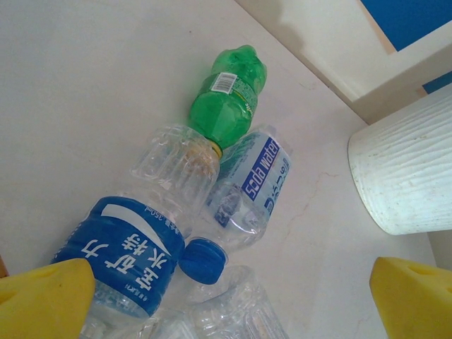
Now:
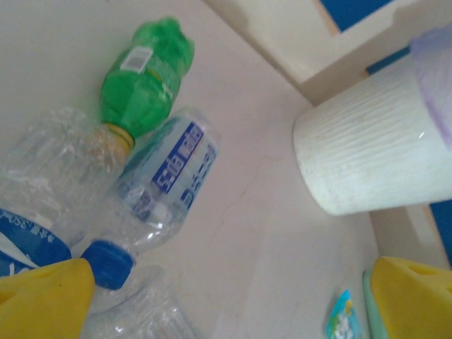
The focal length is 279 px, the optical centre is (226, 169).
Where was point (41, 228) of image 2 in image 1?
[170, 222]
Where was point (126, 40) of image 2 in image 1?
[205, 66]
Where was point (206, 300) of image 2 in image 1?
[277, 306]
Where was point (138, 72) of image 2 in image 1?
[227, 93]
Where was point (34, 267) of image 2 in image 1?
[167, 253]
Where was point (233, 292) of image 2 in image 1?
[300, 301]
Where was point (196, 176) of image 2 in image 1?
[275, 186]
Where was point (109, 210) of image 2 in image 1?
[207, 213]
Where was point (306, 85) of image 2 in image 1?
[358, 104]
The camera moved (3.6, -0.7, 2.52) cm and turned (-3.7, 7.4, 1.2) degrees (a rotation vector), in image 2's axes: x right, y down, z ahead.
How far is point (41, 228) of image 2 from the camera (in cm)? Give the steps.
Same point in image 1: (170, 222)
Lens distortion: small
Without the rotation = (170, 222) rotated by (3.7, -7.4, -1.2) degrees = (133, 207)
Shift in x = 133 − 41 = 92 px
Pixels from centre = 133 − 226 = -93 px
Depth = (focal length × move right − pixels from centre × move ahead) / shift = (279 × 3.6 − (-93) × 2.52) / 92 = (1004.4 − (-234.36)) / 92 = 1238.76 / 92 = 13.5 cm
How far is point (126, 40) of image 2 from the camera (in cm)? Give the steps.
Same point in image 1: (205, 66)
Lens distortion: small
Without the rotation = (205, 66) rotated by (3.7, -7.4, -1.2) degrees = (165, 44)
Shift in x = 165 − 126 = 39 px
Pixels from centre = 165 − 226 = -61 px
Depth = (focal length × move right − pixels from centre × move ahead) / shift = (279 × 3.6 − (-61) × 2.52) / 39 = (1004.4 − (-153.72)) / 39 = 1158.12 / 39 = 29.7 cm
